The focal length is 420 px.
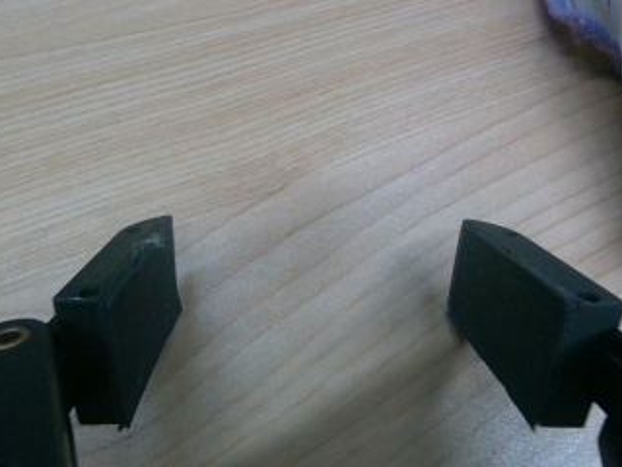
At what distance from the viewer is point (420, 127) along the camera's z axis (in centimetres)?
13.3

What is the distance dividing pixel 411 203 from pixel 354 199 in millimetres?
16

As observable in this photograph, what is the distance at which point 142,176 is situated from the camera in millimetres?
117

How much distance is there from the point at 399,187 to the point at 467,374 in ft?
0.169

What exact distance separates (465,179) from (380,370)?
0.200 feet

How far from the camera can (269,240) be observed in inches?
4.34

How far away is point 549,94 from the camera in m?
0.144

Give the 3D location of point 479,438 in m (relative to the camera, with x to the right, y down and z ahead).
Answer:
(0.035, 0.043, 0.092)

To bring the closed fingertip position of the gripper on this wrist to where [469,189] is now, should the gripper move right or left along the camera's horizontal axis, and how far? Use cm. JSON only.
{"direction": "right", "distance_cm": 4.4}

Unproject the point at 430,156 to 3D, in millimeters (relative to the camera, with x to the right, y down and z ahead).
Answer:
(35, -23, 128)

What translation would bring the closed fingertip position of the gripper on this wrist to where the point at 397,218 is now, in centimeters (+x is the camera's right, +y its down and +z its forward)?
(2.2, -1.0, 0.4)

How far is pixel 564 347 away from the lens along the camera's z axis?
64 mm

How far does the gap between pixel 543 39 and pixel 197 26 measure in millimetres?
124

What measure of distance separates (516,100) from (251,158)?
0.088 m

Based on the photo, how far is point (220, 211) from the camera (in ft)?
0.372

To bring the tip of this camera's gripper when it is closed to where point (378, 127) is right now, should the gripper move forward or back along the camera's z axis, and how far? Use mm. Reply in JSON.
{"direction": "forward", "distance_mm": 19}

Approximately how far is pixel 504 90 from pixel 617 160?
39 millimetres

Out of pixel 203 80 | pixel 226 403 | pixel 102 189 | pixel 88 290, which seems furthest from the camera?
pixel 203 80

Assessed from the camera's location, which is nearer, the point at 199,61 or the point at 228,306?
the point at 228,306

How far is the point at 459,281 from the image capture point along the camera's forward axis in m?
0.090

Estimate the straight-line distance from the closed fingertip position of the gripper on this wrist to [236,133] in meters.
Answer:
0.046

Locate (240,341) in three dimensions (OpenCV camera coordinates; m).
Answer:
(-0.017, 0.025, 0.097)

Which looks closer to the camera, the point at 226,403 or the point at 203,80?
the point at 226,403

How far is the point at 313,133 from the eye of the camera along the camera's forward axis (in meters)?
0.129

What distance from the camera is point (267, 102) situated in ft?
0.437

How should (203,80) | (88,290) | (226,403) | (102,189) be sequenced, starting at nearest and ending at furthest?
(88,290) < (226,403) < (102,189) < (203,80)

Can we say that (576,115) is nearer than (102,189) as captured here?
No
